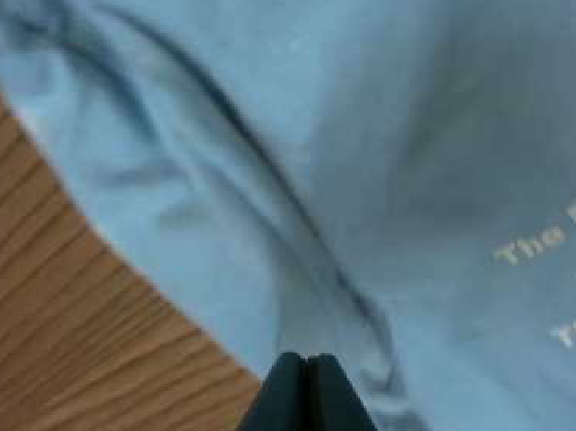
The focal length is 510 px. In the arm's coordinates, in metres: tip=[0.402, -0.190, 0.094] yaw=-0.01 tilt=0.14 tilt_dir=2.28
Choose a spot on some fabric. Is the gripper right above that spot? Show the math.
Fabric: pixel (425, 134)
Going straight down, the gripper lands at: (330, 212)
Gap right in the picture ≈ 0.031 m
Gap up in the picture ≈ 0.029 m
Picture right, in the arm's axes = (cos(yaw), sin(yaw)) = (cos(-0.01), sin(-0.01)) = (1.000, -0.010)
Picture up, in the arm's axes = (-sin(yaw), cos(yaw)) = (0.010, 1.000)
Move = gap right × picture right + gap up × picture up = 0.031 × (1.000, -0.010) + 0.029 × (0.010, 1.000) = (0.031, 0.029) m
Goal = tip + move = (0.402, -0.190) + (0.031, 0.029) = (0.433, -0.161) m
Length of the move = √(0.031² + 0.029²) = 0.042 m
Lined up (within 0.02 m)? 0.042 ≥ 0.02, so no
